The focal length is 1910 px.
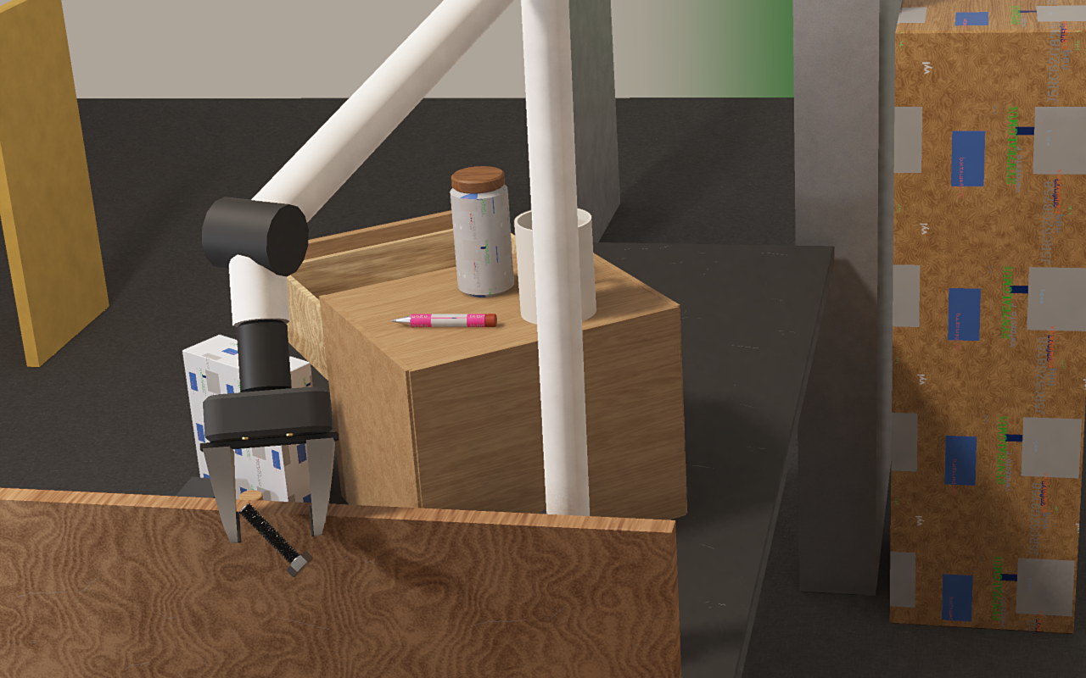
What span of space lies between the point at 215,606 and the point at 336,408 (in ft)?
2.537

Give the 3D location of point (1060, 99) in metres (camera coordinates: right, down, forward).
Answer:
(0.780, -0.361, 2.876)

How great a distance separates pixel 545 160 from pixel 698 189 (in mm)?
3828

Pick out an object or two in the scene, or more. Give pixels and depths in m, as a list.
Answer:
- marker (449, 320): 2.149 m

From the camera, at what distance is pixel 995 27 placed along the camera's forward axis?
2872 millimetres

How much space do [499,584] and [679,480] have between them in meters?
0.792

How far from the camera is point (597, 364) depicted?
7.051 feet

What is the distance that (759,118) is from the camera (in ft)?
20.447

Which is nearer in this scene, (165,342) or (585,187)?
(165,342)

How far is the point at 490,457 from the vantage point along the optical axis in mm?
2125

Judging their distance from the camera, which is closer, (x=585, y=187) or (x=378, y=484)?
(x=378, y=484)

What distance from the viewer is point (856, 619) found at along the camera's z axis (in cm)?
330.3

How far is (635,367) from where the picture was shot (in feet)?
7.130

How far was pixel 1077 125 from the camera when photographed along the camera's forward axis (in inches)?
113.60

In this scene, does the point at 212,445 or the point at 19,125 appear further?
the point at 19,125

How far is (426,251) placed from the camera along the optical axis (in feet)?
8.405

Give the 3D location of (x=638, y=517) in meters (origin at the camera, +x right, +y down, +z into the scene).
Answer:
(0.112, 0.210, 2.243)

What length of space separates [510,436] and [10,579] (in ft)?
2.243
